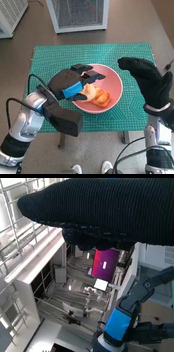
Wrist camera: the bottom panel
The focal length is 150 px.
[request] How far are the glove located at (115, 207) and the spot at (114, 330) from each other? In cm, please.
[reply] 22.1cm
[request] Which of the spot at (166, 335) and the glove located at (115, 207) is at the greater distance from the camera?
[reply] the spot at (166, 335)
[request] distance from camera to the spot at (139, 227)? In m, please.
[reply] 0.076m
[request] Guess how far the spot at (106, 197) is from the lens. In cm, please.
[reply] 7.7cm
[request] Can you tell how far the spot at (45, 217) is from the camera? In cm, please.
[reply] 9.1cm
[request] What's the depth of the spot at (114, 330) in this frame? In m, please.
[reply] 0.244m
